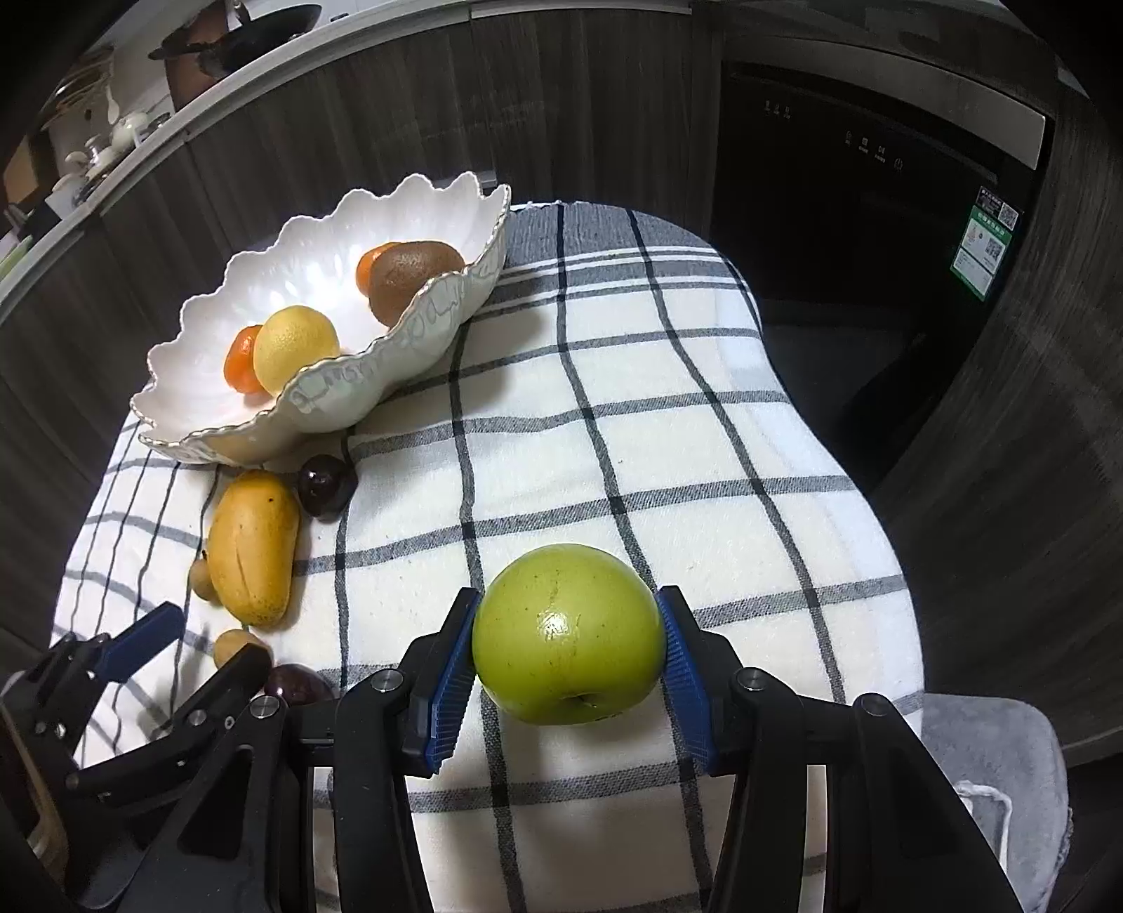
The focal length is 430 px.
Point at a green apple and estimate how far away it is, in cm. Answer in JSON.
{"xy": [568, 632], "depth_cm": 8.6}
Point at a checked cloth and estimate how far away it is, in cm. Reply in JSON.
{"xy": [631, 437], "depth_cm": 19.6}
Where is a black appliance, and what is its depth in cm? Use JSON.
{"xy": [863, 175], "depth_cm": 49.7}
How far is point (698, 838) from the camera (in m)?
0.101
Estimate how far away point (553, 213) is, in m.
0.349
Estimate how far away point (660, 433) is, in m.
0.195
